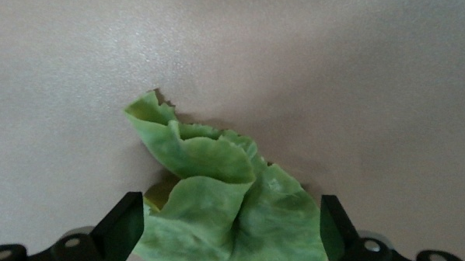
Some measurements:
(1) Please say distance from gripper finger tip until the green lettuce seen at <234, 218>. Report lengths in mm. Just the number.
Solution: 14
